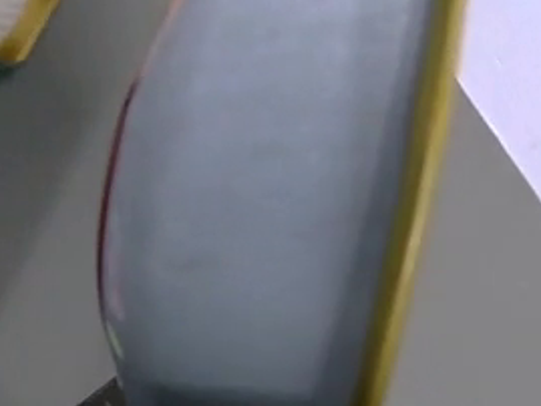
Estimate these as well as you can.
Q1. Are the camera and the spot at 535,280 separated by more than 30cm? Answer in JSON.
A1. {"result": true}

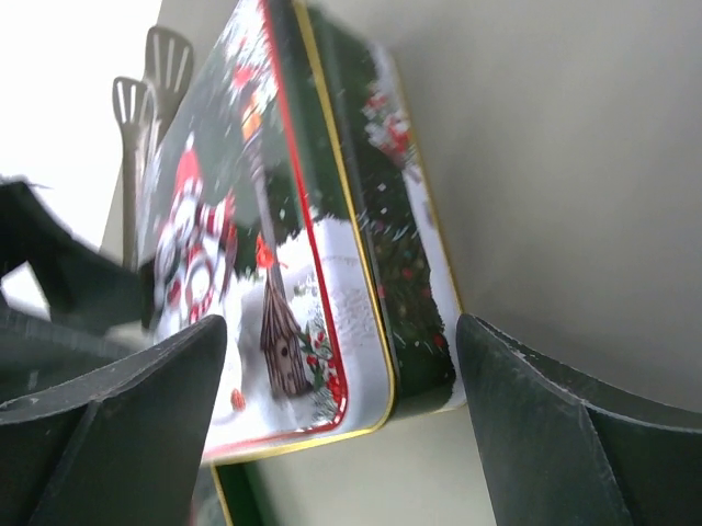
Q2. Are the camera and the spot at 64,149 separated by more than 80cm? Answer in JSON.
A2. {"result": false}

